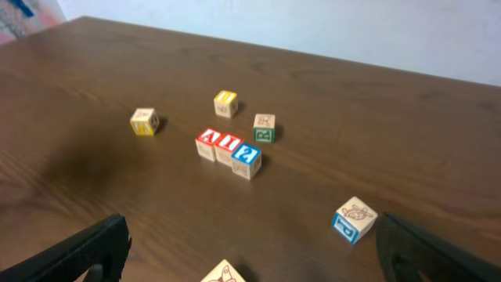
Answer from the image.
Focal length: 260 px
Prompt: Do you know how far the fingertips are from the block at (355, 216) in centimeters? Round it. Leave out the unit.
Response: 20

